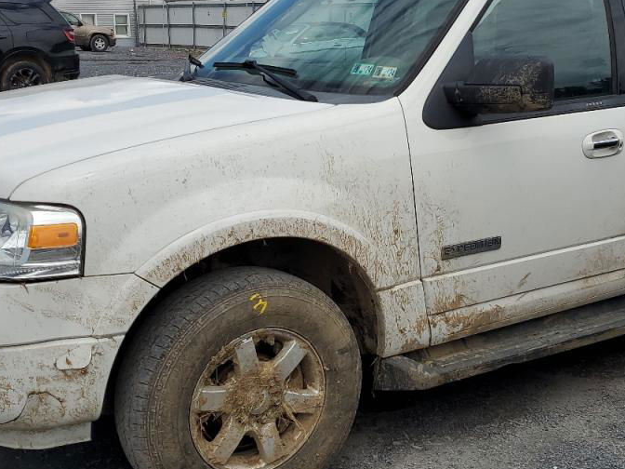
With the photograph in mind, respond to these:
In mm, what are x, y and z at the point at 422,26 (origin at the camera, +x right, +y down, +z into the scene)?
(428, -806, 3825)

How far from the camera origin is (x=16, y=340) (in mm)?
2984

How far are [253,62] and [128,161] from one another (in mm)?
1266

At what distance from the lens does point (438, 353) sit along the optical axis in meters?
3.88

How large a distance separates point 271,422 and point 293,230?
2.16ft

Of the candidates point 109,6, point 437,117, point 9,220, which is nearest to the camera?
point 9,220

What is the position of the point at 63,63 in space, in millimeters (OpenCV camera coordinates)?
(-4039, -2779, 16359)

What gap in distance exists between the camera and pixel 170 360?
3.13 m

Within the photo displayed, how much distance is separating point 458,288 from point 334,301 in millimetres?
489

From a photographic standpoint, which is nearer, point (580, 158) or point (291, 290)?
point (291, 290)

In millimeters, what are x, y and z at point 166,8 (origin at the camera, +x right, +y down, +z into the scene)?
(-7140, -11034, 48885)

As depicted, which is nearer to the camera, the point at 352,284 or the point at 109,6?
the point at 352,284

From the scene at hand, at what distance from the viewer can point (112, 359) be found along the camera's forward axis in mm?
3108

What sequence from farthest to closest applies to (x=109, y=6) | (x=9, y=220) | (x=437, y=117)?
(x=109, y=6) → (x=437, y=117) → (x=9, y=220)

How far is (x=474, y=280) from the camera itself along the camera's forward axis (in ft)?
12.4

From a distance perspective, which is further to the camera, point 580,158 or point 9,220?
point 580,158

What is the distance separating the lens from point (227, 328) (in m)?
3.20

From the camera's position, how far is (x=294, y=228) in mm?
3328

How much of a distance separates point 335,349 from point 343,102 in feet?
2.95

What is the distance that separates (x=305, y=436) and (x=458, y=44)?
5.11 feet

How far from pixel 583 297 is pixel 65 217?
2245 millimetres

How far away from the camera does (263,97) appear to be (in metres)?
3.79

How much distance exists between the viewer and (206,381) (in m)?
3.24
